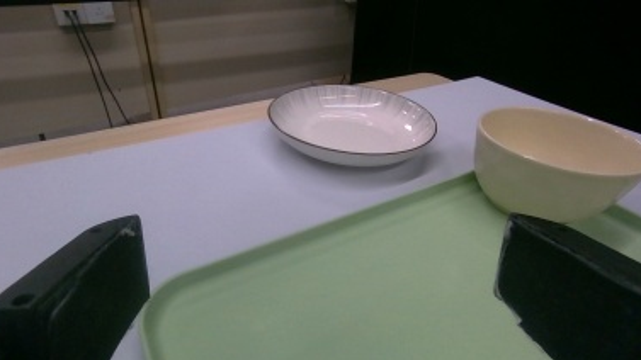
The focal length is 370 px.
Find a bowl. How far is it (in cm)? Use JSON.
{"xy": [352, 124], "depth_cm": 44.2}
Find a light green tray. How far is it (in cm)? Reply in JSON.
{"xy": [351, 316], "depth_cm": 22.7}
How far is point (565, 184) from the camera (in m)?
0.256
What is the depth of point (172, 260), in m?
0.266
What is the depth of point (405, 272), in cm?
25.7
